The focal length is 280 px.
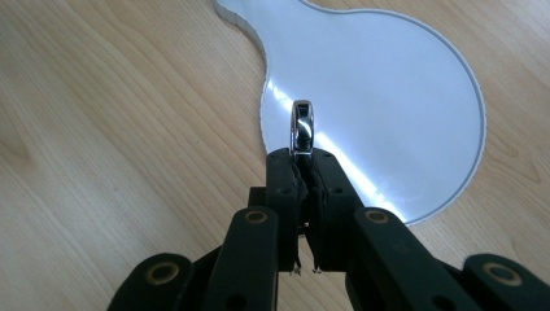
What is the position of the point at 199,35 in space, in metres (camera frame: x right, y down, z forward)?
(-0.062, -0.098, 0.230)

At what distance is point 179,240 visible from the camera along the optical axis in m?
0.208

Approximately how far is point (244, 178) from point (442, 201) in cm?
14.6

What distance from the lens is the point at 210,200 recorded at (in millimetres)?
212

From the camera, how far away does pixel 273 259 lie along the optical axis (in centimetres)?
5.8

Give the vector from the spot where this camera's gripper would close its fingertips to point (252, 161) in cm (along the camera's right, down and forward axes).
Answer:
(-2.6, -0.2, 10.4)

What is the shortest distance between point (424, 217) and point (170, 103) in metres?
0.208

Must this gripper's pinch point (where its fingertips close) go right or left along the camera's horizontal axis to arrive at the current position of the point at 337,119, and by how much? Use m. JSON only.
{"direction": "right", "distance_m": 0.039}

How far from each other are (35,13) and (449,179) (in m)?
0.354

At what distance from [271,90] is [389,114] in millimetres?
92

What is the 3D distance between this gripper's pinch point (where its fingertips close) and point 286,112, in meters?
0.108

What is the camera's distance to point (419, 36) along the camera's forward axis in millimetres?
220

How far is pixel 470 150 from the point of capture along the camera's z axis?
0.210 metres

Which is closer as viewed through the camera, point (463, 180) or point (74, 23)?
point (463, 180)

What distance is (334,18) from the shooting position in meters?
0.223

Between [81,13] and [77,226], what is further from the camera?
[81,13]

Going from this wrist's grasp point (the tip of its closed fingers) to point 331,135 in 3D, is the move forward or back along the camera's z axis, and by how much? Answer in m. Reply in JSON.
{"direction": "forward", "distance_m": 0.099}

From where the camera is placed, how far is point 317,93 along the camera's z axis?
21.6 cm

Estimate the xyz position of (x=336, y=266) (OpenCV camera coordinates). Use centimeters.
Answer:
(1.8, 3.2, 8.0)

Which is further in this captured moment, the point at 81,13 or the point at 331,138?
the point at 81,13

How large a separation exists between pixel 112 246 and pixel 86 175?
0.190 feet

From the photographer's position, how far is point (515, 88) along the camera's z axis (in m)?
0.226

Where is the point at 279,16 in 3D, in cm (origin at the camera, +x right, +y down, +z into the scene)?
(0.4, -11.0, 22.2)

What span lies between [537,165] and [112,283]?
0.335 meters

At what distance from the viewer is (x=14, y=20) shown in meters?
0.230
